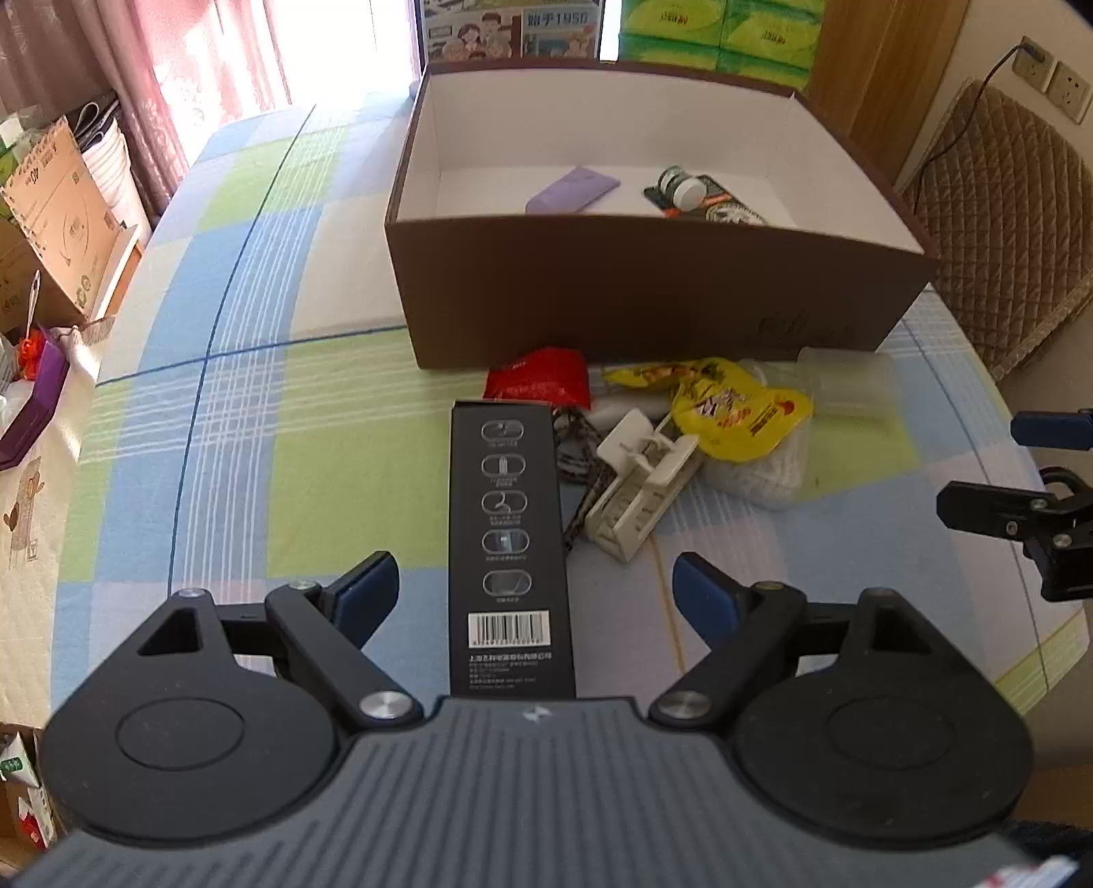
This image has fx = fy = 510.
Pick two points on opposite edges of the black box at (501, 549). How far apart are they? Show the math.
Real span ≈ 4.2 cm
Endpoints: (449, 551), (563, 548)
Span in pixels = sqrt((563 - 449)^2 + (551 - 548)^2) = 114 px
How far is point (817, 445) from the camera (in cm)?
30.1
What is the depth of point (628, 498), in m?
0.26
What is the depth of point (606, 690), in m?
0.23
